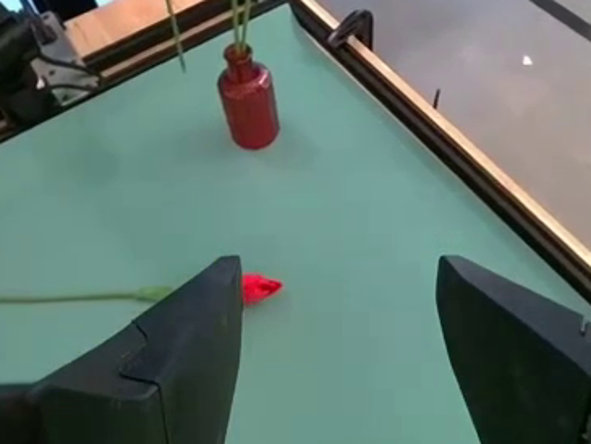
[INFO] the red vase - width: 6cm
